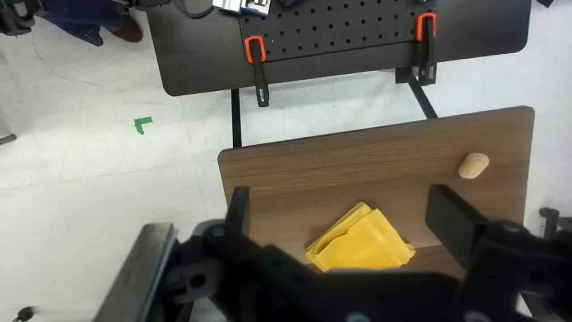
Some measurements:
With the point at 262,20 set to zero depth, the point at 62,273 sits at 3.5 feet.
With the point at 260,168 set to zero depth, the point at 207,123 sits at 2.3 feet.
By my estimate, the point at 557,82 is 4.4 feet from the camera.
From where the picture was taken, the point at 32,64 is about 4.1 feet away.
The camera is separated from the point at 389,89 by 4.4 feet.
From the point at 62,273 to the point at 260,168 it is 4.8 feet.
